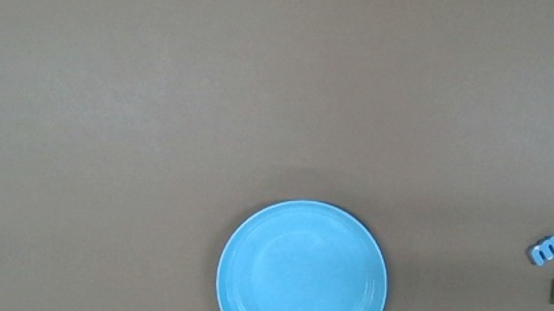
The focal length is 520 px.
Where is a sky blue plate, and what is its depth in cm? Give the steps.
Position in the image: (302, 274)
Edges: (217, 284), (386, 284)
Apparent size = 386 − 217 = 169 px
True size ≈ 19.9 cm
Depth = focal length × true size ÷ apparent size = 520 × 19.9 ÷ 169 = 61.2 cm
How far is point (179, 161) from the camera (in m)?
0.626
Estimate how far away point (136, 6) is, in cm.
61.8
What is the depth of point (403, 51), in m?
0.623
